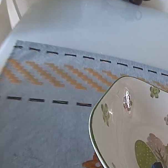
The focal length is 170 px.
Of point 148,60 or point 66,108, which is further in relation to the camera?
point 148,60

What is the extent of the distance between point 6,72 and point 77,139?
0.610 feet

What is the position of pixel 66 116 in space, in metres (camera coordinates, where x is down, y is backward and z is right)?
(0.050, -0.263, -0.028)

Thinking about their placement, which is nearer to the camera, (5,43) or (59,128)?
(59,128)

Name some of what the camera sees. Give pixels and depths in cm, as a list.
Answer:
- blue patterned mat [36, 133]: 23.5 cm

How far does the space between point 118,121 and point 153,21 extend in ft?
2.146

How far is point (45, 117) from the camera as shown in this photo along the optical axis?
25.4 cm

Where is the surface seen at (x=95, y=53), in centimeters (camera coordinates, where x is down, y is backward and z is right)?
(-7.0, -39.0, 2.5)

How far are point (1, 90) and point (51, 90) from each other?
0.091 meters

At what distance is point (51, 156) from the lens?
21.5cm

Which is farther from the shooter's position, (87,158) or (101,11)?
(101,11)

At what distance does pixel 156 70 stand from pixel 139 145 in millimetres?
304

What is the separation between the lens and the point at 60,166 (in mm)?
207

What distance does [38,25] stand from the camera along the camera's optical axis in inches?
16.95

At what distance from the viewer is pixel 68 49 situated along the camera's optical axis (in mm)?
378

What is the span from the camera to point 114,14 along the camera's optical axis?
59.8cm

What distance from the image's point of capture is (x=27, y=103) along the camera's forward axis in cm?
26.5

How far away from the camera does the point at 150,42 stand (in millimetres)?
506
